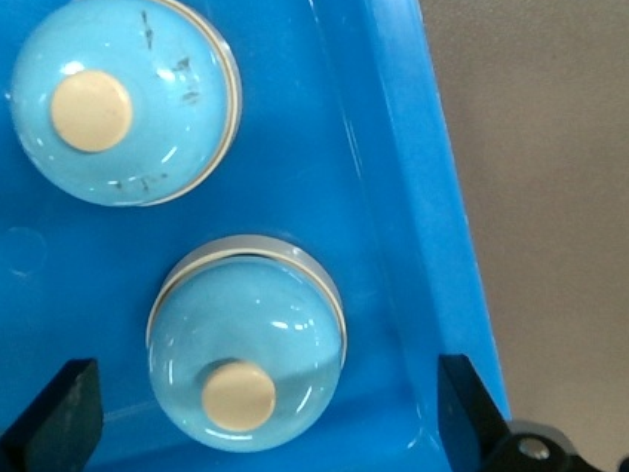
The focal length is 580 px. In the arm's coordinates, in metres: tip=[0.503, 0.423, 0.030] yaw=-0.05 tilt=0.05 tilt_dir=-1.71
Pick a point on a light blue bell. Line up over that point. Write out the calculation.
Light blue bell: at (247, 342)
Where the gripper would land: (268, 367)
Offset right in the picture ≈ -0.005 m
Offset up in the picture ≈ 0.010 m
Picture right, in the arm's axes = (cos(yaw), sin(yaw)) = (cos(-0.05), sin(-0.05)) = (0.999, -0.050)
Picture up, in the arm's axes = (-sin(yaw), cos(yaw)) = (0.050, 0.999)
Move = offset right · picture right + offset up · picture up = -0.005 · (0.999, -0.050) + 0.010 · (0.050, 0.999) = (-0.004, 0.010) m
New position = tip + move = (0.503, 0.423) + (-0.004, 0.010) = (0.499, 0.433) m
Length of the move = √((-0.004)² + 0.010²) = 0.011 m
Lined up to begin with (within 0.02 m)? 0.011 < 0.02, so yes
